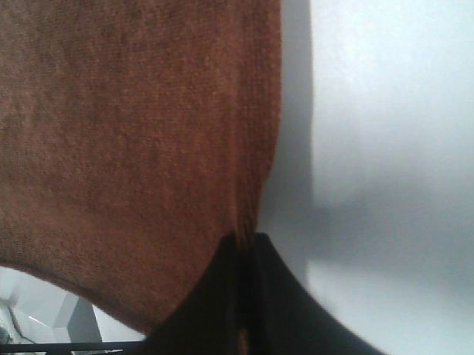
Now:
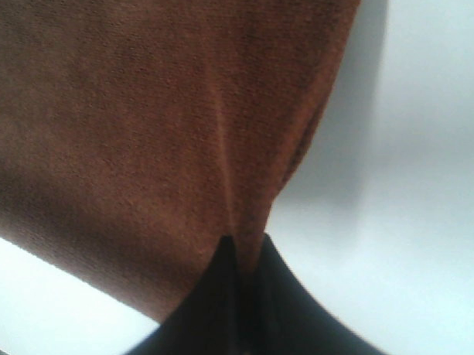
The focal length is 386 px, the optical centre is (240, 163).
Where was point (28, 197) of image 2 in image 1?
out of view
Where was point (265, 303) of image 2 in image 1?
on the gripper
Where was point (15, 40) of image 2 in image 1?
out of view
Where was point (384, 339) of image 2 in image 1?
out of view
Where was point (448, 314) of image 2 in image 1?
out of view
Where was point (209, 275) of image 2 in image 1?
on the gripper
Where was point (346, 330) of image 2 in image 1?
on the gripper
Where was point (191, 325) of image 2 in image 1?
on the gripper
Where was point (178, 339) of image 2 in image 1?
on the gripper
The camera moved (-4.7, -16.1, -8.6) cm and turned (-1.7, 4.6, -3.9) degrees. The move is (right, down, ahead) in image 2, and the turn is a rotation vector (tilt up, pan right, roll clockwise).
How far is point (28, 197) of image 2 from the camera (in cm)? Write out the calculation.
Match in image 1: out of view, so can't triangulate
Estimated depth ≈ 16.6 cm
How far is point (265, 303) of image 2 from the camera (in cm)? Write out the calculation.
Match in image 1: it moves with the camera, so can't triangulate
Estimated depth ≈ 8.0 cm
